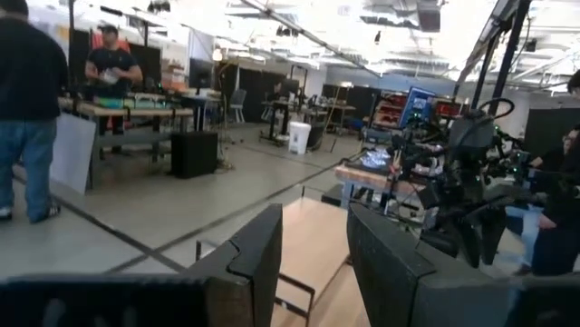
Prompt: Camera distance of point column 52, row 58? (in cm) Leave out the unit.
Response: 208.6

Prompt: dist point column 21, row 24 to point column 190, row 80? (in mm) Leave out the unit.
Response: 2303

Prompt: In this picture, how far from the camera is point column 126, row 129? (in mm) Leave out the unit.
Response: 3554

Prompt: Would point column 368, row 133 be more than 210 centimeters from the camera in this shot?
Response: yep

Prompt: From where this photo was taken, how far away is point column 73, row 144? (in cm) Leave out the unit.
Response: 303.7

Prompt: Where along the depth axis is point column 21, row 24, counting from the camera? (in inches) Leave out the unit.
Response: 75.9

